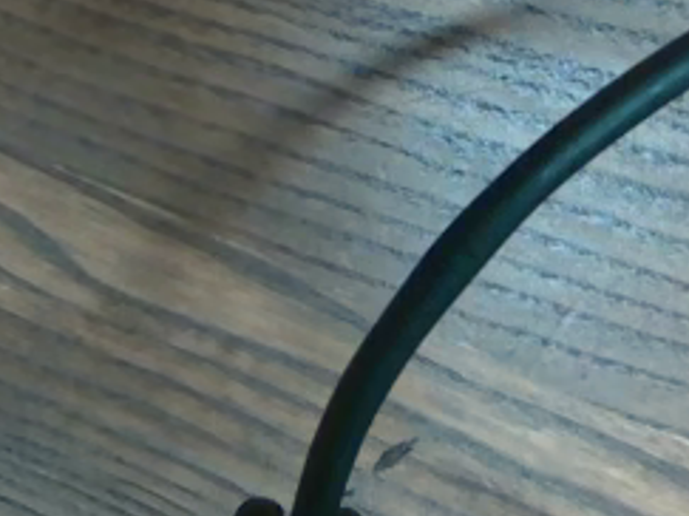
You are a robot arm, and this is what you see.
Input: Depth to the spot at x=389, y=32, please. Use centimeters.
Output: Roughly 14.6 cm from the viewpoint.
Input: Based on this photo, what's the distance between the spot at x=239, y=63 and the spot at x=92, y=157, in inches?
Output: Close to 1.1 in.
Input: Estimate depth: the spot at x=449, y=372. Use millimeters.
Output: 152 mm or so.
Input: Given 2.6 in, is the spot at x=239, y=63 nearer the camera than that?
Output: No.
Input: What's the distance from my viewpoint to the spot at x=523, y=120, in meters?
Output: Its depth is about 0.149 m.
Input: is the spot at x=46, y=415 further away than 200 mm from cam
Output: No.
